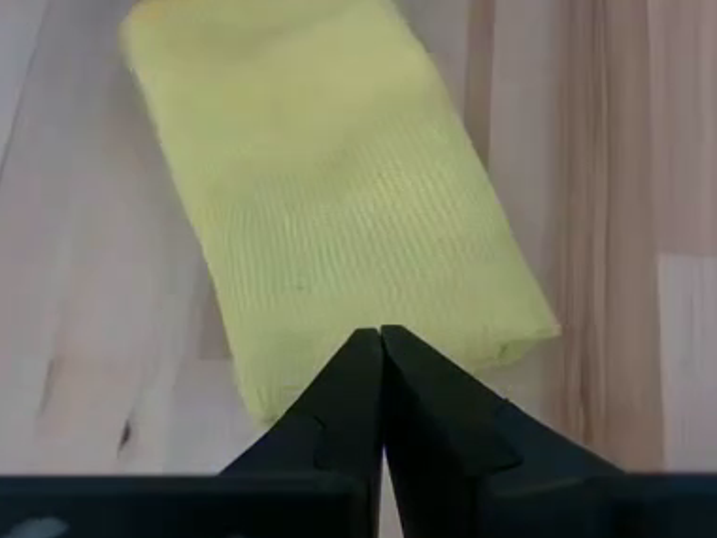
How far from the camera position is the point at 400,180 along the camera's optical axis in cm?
15.5

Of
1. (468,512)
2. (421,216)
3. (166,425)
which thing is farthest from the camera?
(166,425)

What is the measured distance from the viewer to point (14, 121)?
0.733 feet

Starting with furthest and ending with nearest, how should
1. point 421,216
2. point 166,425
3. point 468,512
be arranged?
1. point 166,425
2. point 421,216
3. point 468,512

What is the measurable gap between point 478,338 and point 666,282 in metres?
0.06

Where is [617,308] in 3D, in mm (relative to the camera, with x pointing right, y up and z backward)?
(66, -10, -161)

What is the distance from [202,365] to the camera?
0.18 m

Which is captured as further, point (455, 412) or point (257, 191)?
point (257, 191)

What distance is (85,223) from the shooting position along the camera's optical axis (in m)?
0.20

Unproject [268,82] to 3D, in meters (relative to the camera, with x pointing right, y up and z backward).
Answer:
(-0.025, 0.052, -0.168)

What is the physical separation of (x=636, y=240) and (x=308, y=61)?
0.10m

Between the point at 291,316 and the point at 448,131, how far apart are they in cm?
6.2

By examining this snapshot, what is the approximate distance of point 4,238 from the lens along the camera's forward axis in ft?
0.68

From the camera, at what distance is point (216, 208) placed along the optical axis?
16.2 centimetres

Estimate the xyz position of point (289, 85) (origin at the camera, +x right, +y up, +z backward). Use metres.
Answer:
(-0.019, 0.051, -0.167)

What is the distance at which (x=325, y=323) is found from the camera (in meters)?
0.15

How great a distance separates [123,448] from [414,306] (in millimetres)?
98

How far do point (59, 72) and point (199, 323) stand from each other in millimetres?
122

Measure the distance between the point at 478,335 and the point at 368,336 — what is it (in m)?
0.05

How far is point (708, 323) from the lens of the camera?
0.16 meters

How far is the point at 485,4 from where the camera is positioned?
7.70 inches

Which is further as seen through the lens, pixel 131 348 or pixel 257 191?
pixel 131 348

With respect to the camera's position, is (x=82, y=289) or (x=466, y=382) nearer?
(x=466, y=382)
